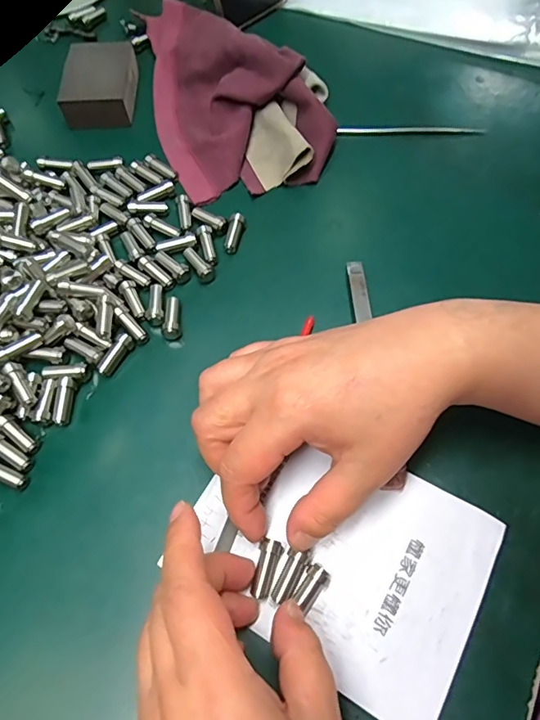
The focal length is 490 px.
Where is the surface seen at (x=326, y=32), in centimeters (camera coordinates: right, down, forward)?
(4.8, -28.3, 42.2)

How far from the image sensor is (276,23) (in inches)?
17.53

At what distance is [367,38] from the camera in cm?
41.1

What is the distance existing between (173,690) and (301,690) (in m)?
0.049

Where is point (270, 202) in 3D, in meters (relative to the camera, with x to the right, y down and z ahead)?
(0.000, -0.111, 0.343)

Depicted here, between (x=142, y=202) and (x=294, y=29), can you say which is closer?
(x=142, y=202)

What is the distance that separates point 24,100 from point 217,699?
1.445ft

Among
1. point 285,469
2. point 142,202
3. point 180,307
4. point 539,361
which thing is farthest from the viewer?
point 142,202

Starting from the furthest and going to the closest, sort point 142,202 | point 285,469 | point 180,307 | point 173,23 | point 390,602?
point 173,23 > point 142,202 > point 180,307 > point 285,469 > point 390,602

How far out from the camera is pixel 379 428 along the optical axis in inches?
8.13

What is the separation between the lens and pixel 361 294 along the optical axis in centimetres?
29.6

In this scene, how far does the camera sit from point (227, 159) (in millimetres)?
348

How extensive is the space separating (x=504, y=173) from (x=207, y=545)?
31.5 centimetres

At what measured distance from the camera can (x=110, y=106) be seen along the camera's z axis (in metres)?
0.365

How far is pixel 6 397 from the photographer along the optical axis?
0.269 meters

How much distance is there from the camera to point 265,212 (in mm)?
339

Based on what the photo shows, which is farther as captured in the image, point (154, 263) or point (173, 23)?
point (173, 23)

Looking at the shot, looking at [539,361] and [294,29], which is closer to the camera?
[539,361]

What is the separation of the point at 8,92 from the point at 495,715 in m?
0.522

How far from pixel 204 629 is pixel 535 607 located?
160mm

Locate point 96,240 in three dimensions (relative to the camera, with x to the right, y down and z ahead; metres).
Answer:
(-0.114, -0.078, 0.319)

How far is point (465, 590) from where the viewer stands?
22.8cm

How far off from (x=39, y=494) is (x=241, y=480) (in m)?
0.125
